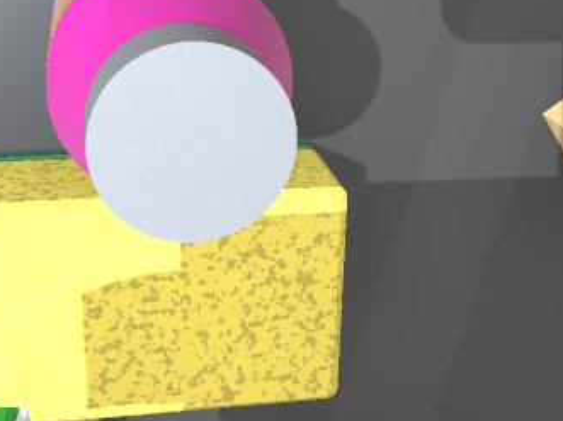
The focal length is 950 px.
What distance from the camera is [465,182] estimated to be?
0.867 feet

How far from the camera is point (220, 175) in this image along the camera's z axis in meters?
0.137

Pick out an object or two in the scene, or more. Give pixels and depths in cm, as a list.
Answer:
- bottle [170,84]: 13.0 cm
- sponge [142,299]: 21.7 cm

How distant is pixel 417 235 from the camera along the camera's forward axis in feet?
0.878

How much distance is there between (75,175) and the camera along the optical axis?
0.723 ft

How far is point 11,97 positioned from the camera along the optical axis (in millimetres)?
230

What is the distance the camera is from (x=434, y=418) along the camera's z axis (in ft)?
0.960
